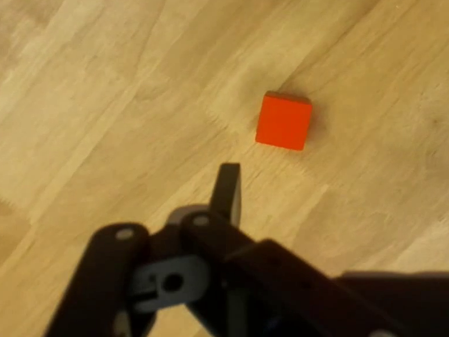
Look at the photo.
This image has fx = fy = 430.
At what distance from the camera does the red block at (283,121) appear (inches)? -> Looks like 11 in.
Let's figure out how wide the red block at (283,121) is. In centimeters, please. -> Approximately 3 cm.
